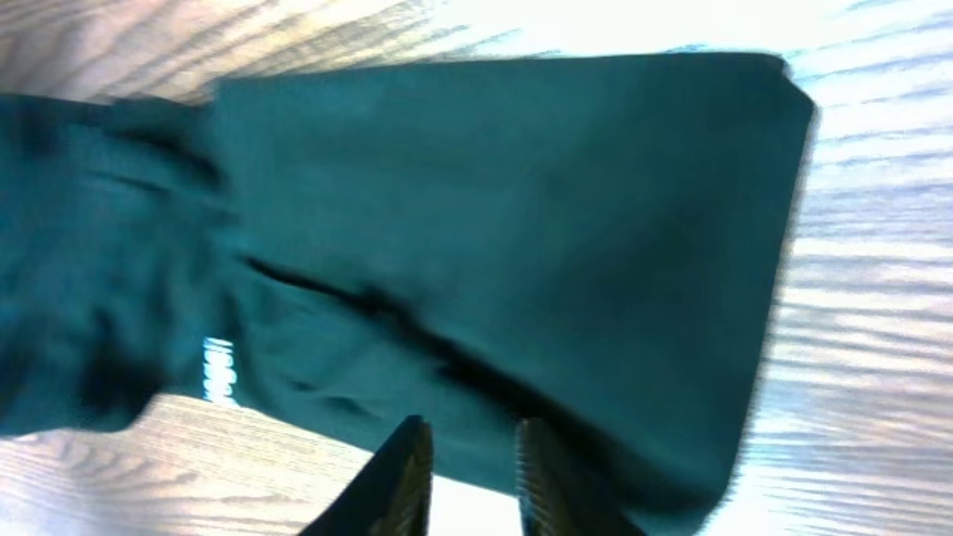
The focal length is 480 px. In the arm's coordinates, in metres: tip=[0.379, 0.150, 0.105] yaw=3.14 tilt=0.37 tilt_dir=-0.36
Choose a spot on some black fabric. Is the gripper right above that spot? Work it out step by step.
Black fabric: pixel (462, 243)
Going straight down, the gripper lands at: (564, 280)
Gap right in the picture: about -0.043 m
Gap up in the picture: about 0.011 m
Picture right, in the arm's axes = (cos(yaw), sin(yaw)) = (cos(3.14), sin(3.14)) = (-1.000, 0.002)
Picture up, in the arm's axes = (-sin(yaw), cos(yaw)) = (-0.002, -1.000)
Move = gap right * picture right + gap up * picture up = -0.043 * (-1.000, 0.002) + 0.011 * (-0.002, -1.000) = (0.043, -0.011) m
New position = tip + move = (0.379, 0.150) + (0.043, -0.011) = (0.422, 0.139) m
Length of the move = sqrt(0.043^2 + (-0.011)^2) = 0.044 m
Lined up (within 0.02 m)? 0.044 >= 0.02, so no
